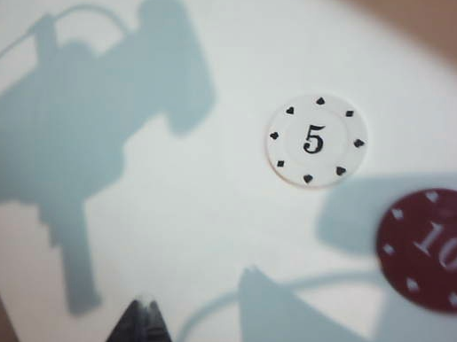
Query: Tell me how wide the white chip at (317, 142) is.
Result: 1.5 inches
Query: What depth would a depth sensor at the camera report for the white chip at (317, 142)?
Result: 6.5 inches
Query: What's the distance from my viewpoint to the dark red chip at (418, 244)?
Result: 5.4 inches
